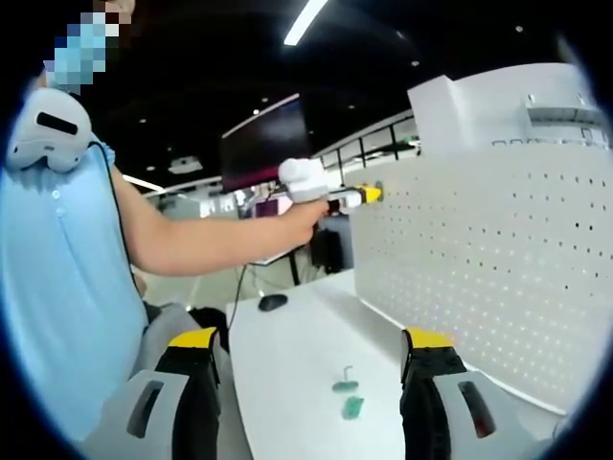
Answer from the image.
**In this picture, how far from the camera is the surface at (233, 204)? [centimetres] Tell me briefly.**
The surface at (233, 204) is at a depth of 482.2 cm.

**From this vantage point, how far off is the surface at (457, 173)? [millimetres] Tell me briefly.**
From the lens, the surface at (457, 173) is about 232 mm away.

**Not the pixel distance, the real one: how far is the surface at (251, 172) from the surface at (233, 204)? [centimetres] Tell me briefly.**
The real-world distance between the surface at (251, 172) and the surface at (233, 204) is approximately 431.3 cm.

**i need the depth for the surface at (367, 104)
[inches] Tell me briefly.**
Looking through the camera, the surface at (367, 104) is about 111.0 in away.

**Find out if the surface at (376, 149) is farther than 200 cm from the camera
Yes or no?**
Yes

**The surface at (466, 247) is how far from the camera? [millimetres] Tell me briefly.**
The depth of the surface at (466, 247) is 240 mm.

